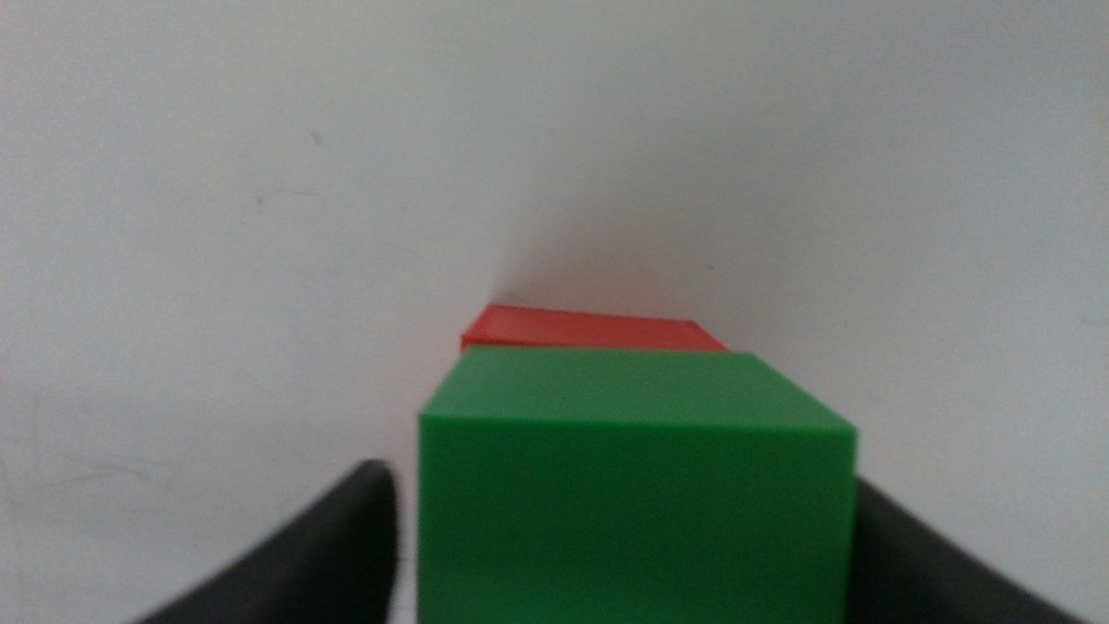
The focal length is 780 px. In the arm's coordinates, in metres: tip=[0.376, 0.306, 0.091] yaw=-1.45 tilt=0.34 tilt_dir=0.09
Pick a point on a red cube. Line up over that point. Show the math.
Red cube: at (590, 328)
Where the gripper would land: (591, 527)
Error right in the picture ≈ 0.003 m
Error up in the picture ≈ 0.029 m
Picture right, in the arm's axes = (cos(yaw), sin(yaw)) = (cos(-1.45), sin(-1.45)) = (0.121, -0.993)
Picture up, in the arm's axes = (-sin(yaw), cos(yaw)) = (0.993, 0.121)
Move = error right × picture right + error up × picture up = 0.003 × (0.121, -0.993) + 0.029 × (0.993, 0.121) = (0.029, 0.001) m
Target = tip + move = (0.376, 0.306) + (0.029, 0.001) = (0.405, 0.307) m
Distance to move = √(0.029² + 0.001²) = 0.029 m
Lined up before moving (within 0.02 m)? 0.029 ≥ 0.02, so no
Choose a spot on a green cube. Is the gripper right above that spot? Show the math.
Green cube: at (638, 486)
Where the gripper would land: (591, 527)
Error right in the picture ≈ 0.004 m
Error up in the picture ≈ 0.014 m
Picture right, in the arm's axes = (cos(yaw), sin(yaw)) = (cos(-1.45), sin(-1.45)) = (0.121, -0.993)
Picture up, in the arm's axes = (-sin(yaw), cos(yaw)) = (0.993, 0.121)
Move = error right × picture right + error up × picture up = 0.004 × (0.121, -0.993) + 0.014 × (0.993, 0.121) = (0.014, -0.002) m
Target = tip + move = (0.376, 0.306) + (0.014, -0.002) = (0.390, 0.304) m
Distance to move = √(0.014² + (-0.002)²) = 0.014 m
Lined up (within 0.02 m)? 0.014 < 0.02, so yes
